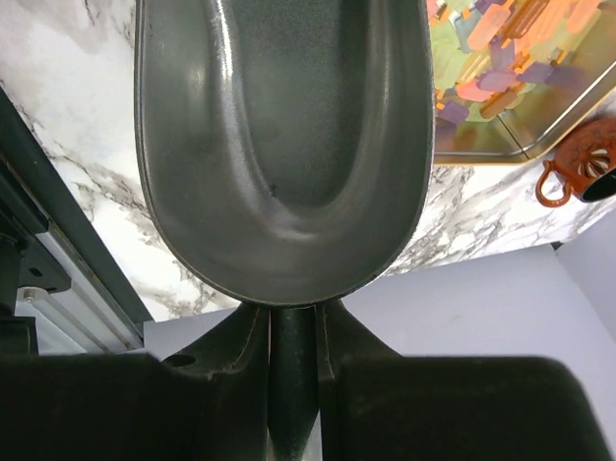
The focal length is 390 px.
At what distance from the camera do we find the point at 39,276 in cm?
35.2

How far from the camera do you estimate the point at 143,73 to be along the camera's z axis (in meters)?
0.104

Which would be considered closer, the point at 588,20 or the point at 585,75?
the point at 588,20

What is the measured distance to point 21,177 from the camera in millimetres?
260

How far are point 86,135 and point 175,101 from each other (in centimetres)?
16.2

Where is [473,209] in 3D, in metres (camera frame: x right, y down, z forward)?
(0.204, -0.025, 0.472)

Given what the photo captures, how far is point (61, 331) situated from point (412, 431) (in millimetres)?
537

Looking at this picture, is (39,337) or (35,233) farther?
(39,337)

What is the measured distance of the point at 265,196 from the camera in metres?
0.131

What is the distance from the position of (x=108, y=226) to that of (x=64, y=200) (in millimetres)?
44

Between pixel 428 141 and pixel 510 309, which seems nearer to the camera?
pixel 428 141

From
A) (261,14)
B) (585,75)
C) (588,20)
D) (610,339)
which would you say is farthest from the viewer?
(610,339)

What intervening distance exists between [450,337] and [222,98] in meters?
0.582

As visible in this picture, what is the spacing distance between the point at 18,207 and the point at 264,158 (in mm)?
245

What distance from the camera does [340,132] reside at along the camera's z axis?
0.125 meters

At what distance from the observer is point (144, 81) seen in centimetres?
10.4

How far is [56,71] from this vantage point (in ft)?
0.668

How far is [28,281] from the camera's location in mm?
352

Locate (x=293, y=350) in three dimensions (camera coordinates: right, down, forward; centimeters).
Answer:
(-0.4, 3.3, 10.5)

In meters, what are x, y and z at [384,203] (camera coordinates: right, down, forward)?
(0.022, -0.008, 0.110)

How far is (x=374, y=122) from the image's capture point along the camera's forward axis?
11.8cm

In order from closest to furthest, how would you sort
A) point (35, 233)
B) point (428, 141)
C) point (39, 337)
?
point (428, 141) → point (35, 233) → point (39, 337)

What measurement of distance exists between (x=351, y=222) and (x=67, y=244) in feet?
1.041
